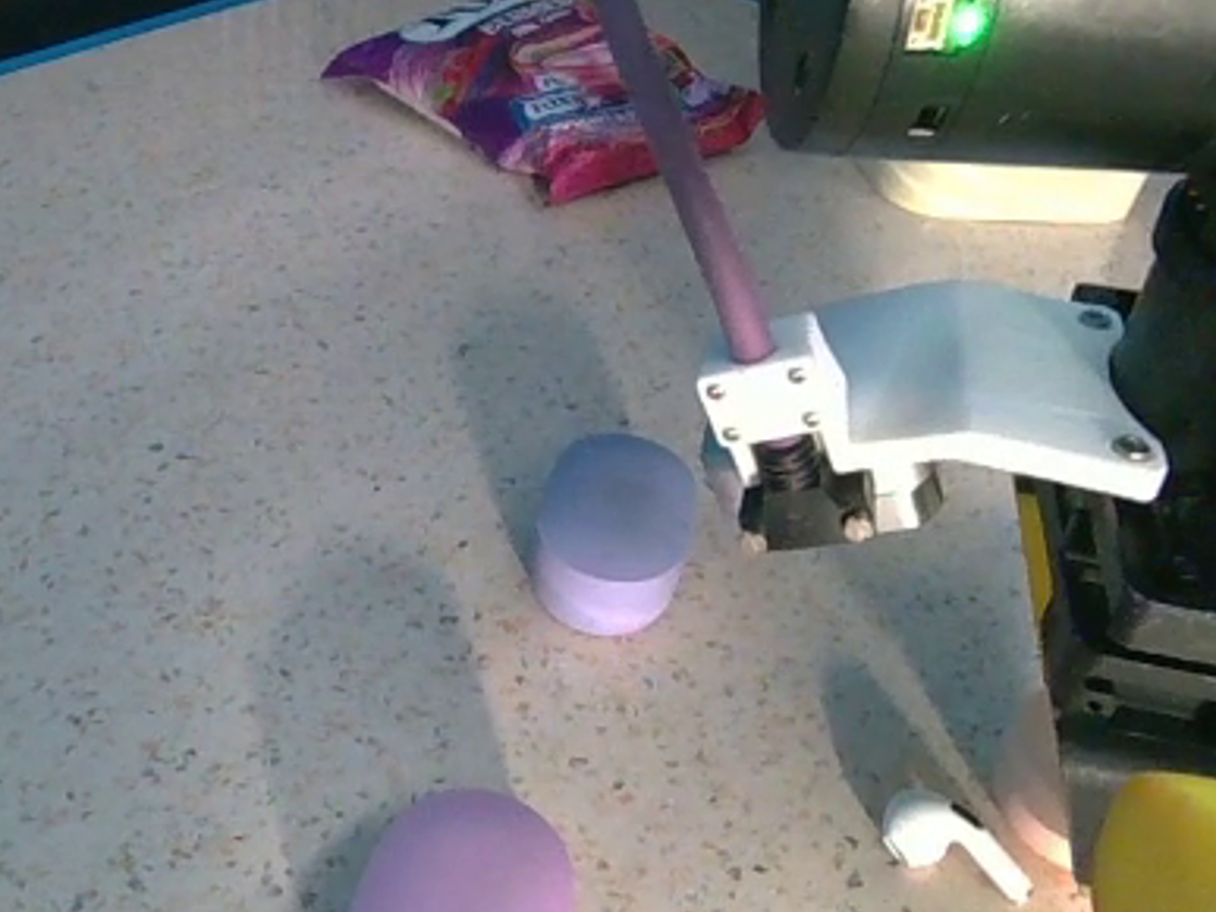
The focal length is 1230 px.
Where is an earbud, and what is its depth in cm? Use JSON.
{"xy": [919, 828], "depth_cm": 26.6}
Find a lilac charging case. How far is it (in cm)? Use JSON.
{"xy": [617, 514], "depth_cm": 31.7}
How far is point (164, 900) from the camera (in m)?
0.251
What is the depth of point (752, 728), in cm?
29.8
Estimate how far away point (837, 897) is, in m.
0.263
